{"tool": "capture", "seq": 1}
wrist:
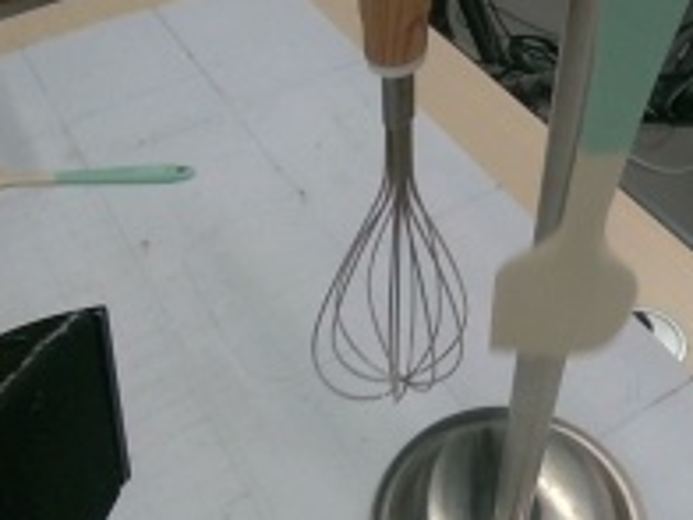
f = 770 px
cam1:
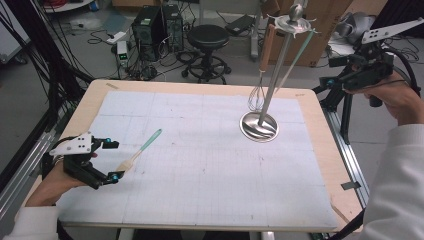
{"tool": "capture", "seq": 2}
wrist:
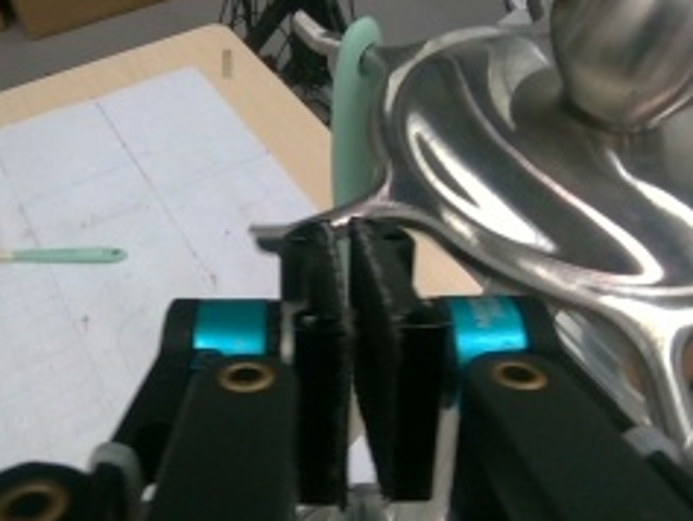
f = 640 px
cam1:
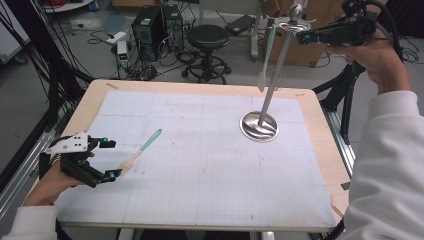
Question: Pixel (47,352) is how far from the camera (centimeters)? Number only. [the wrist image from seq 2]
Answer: 52

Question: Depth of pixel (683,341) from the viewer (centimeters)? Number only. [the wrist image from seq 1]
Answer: 47

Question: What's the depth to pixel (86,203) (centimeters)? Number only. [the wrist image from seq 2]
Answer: 62

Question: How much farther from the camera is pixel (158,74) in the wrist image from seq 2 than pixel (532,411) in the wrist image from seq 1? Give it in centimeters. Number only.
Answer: 47

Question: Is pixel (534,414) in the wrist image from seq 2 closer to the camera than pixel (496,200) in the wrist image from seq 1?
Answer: yes

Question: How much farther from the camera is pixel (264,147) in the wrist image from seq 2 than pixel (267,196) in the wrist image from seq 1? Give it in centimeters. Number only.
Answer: 11

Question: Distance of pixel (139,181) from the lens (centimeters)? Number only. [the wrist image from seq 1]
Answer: 61

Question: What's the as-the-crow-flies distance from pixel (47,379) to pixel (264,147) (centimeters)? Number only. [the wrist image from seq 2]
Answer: 33

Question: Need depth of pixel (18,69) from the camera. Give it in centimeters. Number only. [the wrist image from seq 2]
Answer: 177

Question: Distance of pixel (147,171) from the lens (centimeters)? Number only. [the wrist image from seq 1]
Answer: 61

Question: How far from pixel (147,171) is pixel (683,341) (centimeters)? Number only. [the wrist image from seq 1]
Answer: 41

